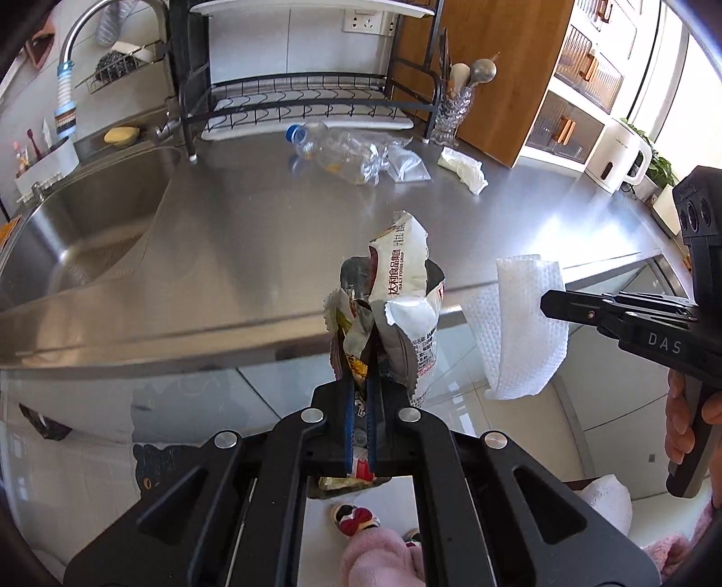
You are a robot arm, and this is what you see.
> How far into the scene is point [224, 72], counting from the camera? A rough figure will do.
41 cm
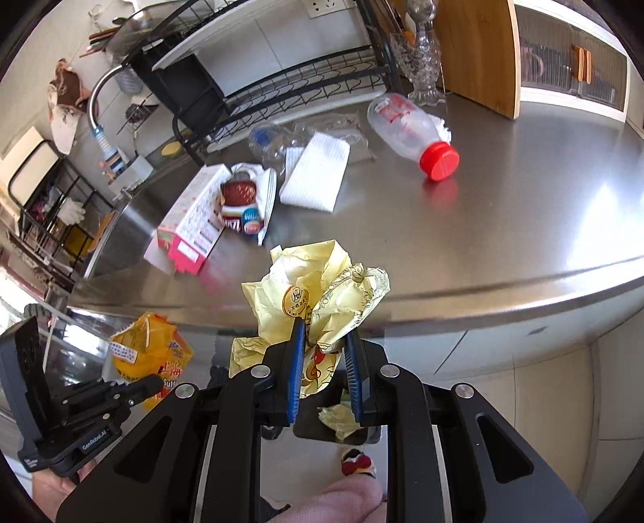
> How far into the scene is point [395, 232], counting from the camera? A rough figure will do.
21 cm
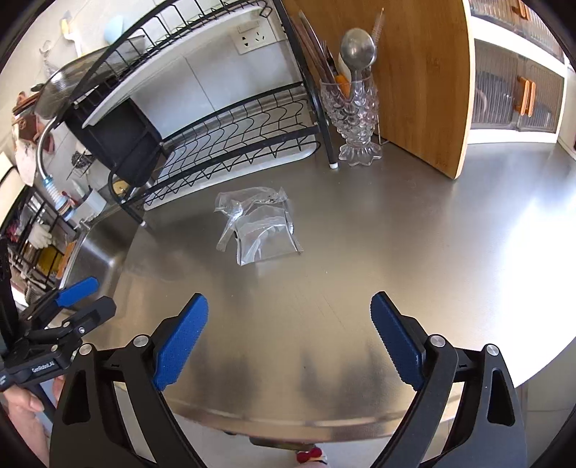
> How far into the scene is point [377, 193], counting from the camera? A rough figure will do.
26 cm
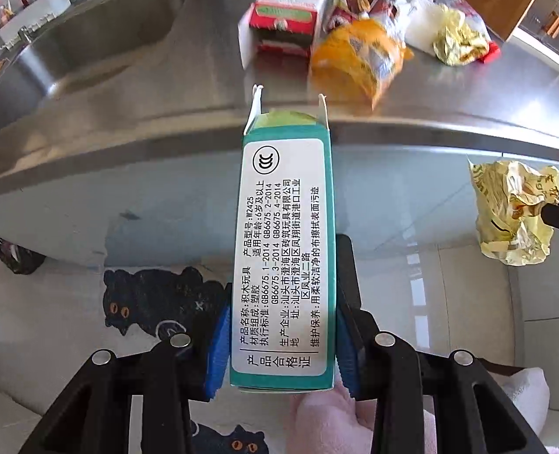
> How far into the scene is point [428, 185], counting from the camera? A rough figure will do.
40 cm
